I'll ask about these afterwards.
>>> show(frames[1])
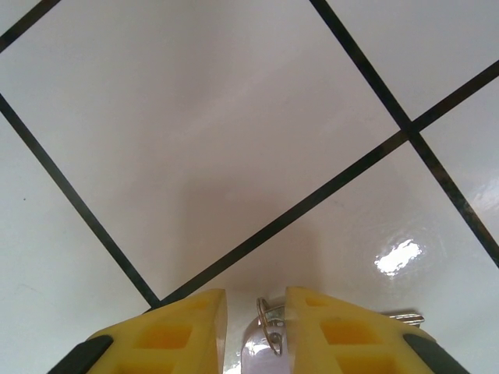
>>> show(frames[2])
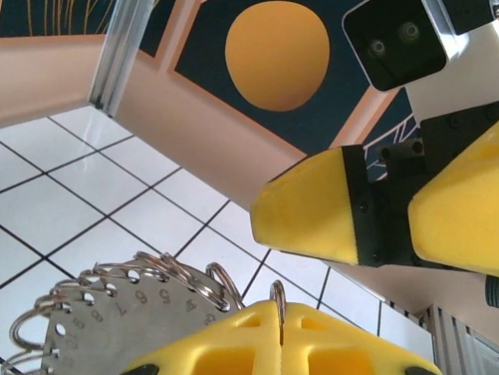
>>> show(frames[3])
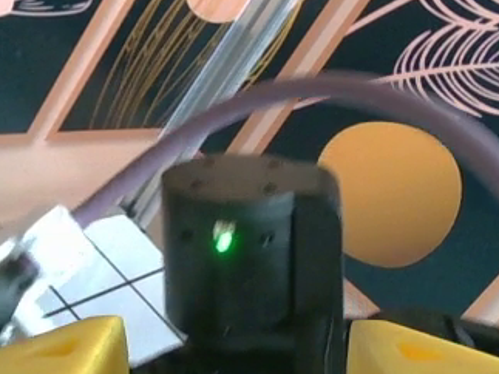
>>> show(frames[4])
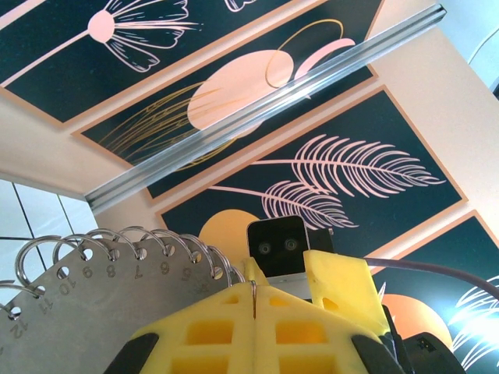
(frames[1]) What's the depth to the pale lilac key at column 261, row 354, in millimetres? 103 mm
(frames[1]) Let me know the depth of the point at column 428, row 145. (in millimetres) 95 mm
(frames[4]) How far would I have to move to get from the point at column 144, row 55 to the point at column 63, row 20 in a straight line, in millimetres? 112 mm
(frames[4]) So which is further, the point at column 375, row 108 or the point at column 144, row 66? The point at column 375, row 108
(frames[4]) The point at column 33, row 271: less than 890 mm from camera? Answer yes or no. Yes
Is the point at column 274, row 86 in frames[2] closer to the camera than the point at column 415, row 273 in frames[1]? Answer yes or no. No
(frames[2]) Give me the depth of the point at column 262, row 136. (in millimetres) 702 mm
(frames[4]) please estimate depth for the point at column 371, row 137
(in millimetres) 721 mm
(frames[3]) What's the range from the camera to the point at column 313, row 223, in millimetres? 225 mm
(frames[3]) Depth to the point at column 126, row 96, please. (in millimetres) 685 mm
